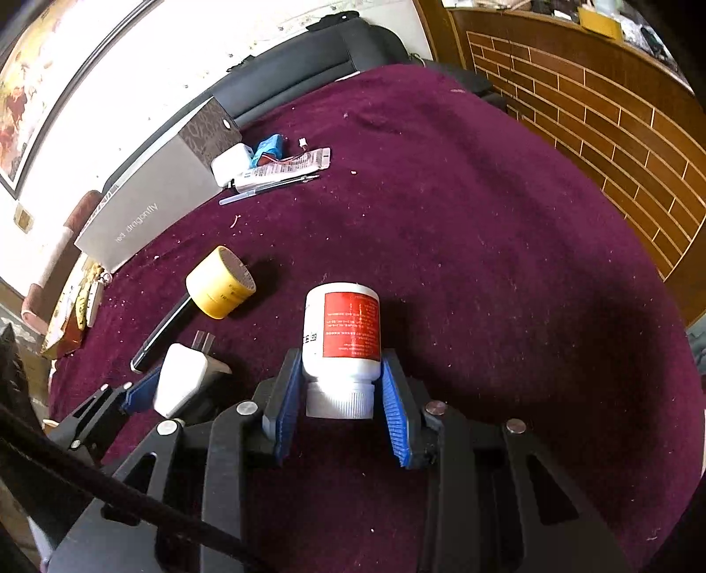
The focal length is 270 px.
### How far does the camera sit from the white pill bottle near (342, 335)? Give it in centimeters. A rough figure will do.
10 cm

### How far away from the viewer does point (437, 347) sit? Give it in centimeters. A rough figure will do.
12 cm

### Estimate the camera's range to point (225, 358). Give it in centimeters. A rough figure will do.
17 cm

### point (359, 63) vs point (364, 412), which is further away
point (359, 63)

